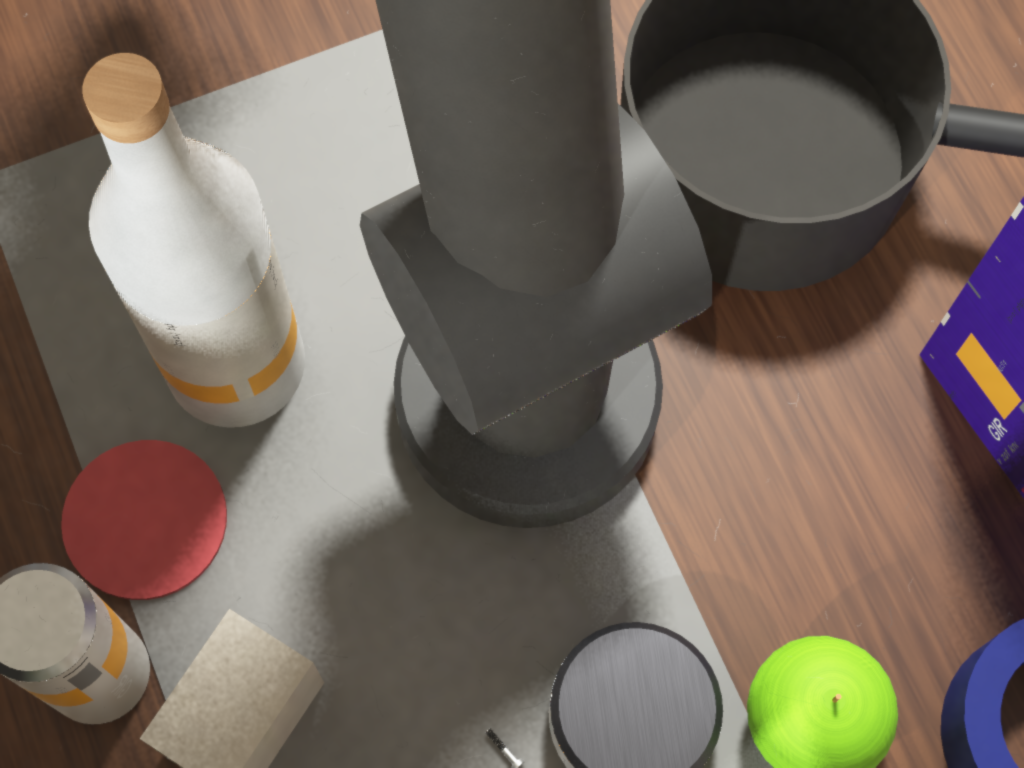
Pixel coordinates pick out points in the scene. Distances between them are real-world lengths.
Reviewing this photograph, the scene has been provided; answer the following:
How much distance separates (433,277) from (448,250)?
0.042ft

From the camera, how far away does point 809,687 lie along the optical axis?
81.9 centimetres

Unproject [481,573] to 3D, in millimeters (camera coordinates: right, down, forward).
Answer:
(-16, 99, 903)

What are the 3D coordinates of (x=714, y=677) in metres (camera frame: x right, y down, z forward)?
(0.100, 0.145, 0.853)

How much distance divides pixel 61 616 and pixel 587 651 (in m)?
0.255

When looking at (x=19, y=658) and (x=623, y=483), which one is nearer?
(x=19, y=658)

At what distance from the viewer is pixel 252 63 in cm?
100.4

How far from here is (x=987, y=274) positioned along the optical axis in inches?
32.55

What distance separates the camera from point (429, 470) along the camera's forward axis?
2.913 ft

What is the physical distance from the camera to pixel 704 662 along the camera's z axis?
85.5 centimetres

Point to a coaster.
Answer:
(144, 520)

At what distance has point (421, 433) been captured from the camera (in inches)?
35.08

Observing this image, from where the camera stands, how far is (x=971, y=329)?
0.873 meters

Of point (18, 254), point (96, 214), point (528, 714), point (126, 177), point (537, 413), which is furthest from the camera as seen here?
point (18, 254)

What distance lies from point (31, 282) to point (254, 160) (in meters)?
0.141

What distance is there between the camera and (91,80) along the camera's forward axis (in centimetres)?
65.8

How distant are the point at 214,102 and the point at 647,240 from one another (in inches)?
14.76

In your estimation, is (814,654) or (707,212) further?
(707,212)
